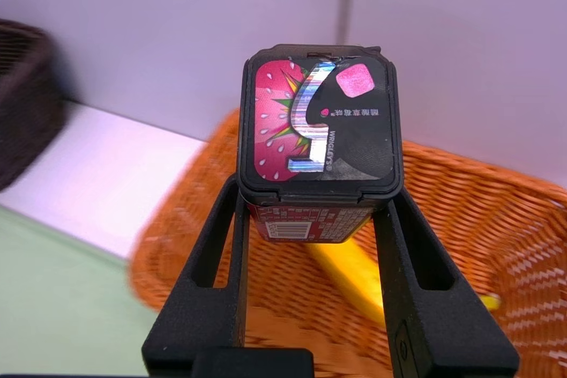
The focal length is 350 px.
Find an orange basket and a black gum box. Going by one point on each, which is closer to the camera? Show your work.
Orange basket: pixel (514, 227), depth: about 28.6 cm
Black gum box: pixel (321, 170), depth: about 8.4 cm
Compare the depths: 8.4 < 28.6
Closer to the camera: black gum box
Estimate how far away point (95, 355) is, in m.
0.28
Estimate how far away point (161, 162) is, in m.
0.40
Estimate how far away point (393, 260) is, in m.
0.09
